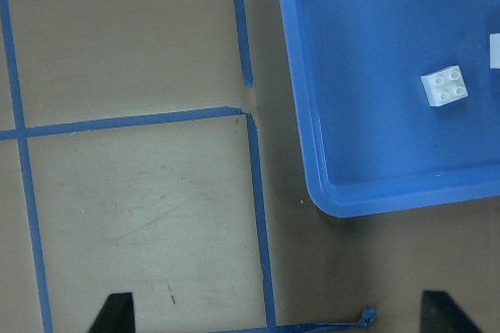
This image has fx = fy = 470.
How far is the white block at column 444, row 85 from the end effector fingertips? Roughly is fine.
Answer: ~14 in
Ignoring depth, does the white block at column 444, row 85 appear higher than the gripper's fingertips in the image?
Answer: yes
